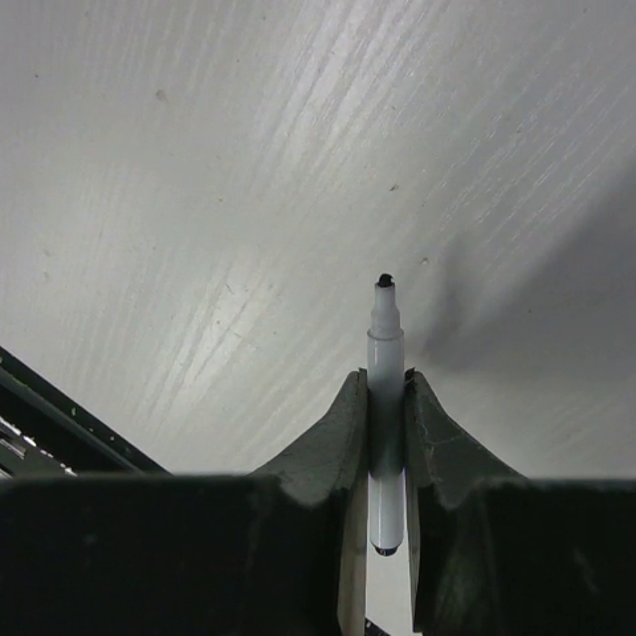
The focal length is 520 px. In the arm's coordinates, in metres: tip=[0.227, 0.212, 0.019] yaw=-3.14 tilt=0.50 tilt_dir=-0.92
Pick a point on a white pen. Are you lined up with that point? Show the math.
White pen: pixel (387, 496)
Going straight down, the gripper lands at: (397, 362)
Error right in the image ≈ 0.009 m
Error up in the image ≈ -0.018 m
Image right, in the arm's axes = (cos(yaw), sin(yaw)) = (cos(-3.14), sin(-3.14)) = (-1.000, -0.002)
Image up, in the arm's axes = (-sin(yaw), cos(yaw)) = (0.002, -1.000)
Move = error right * image right + error up * image up = 0.009 * (-1.000, -0.002) + (-0.018) * (0.002, -1.000) = (-0.009, 0.018) m
Target = tip + move = (0.227, 0.212) + (-0.009, 0.018) = (0.218, 0.230) m
Distance to move = sqrt((-0.009)^2 + 0.018^2) = 0.02012 m
Lined up (within 0.02 m)? 0.02012 >= 0.02, so no
